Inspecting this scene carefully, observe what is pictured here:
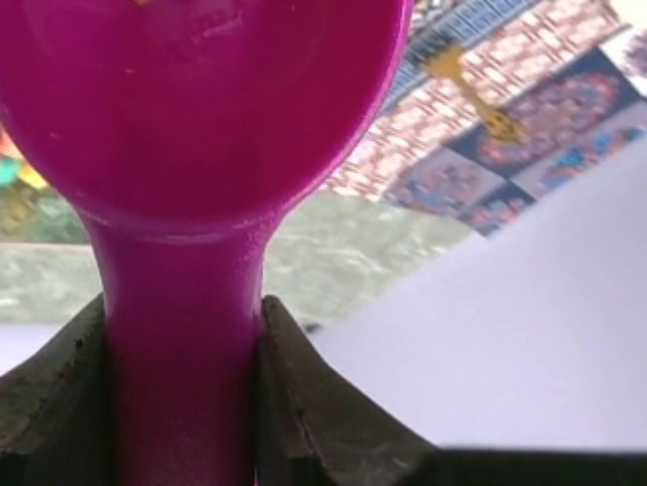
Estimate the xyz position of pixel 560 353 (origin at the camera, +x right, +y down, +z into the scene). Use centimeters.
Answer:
(20.2, 9.5, 71.5)

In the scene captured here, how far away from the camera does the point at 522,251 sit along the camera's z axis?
0.746 m

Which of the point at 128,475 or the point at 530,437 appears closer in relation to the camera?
the point at 128,475

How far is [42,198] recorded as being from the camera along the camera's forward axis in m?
0.413

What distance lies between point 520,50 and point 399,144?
0.327 ft

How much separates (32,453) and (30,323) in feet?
1.885

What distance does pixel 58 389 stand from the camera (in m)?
0.090

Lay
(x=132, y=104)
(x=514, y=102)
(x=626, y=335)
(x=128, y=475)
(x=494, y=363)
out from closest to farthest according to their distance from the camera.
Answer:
(x=132, y=104) < (x=128, y=475) < (x=514, y=102) < (x=626, y=335) < (x=494, y=363)

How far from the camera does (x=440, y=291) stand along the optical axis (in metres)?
0.797

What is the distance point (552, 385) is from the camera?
2.351ft

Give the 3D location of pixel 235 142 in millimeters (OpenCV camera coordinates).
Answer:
(-12, -13, 101)

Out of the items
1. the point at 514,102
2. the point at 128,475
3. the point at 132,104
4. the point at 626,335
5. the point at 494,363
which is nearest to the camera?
the point at 132,104

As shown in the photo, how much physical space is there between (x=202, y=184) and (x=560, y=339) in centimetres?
65.9

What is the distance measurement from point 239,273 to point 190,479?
34 millimetres

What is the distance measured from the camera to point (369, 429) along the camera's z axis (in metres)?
0.084

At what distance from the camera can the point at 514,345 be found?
2.440 ft

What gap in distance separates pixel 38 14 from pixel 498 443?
710 millimetres

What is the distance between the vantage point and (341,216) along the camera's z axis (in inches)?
24.41

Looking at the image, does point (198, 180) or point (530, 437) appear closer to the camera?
point (198, 180)

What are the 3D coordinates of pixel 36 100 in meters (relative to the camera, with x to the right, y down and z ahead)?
(-0.037, -0.018, 0.097)

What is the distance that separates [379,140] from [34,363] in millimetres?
445

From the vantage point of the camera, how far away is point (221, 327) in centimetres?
11.1

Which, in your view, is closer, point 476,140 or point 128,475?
point 128,475
